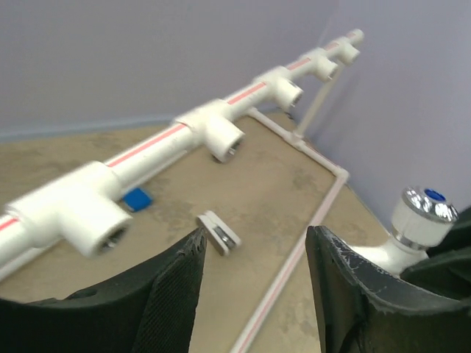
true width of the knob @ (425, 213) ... 39 mm
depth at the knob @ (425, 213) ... 217 mm
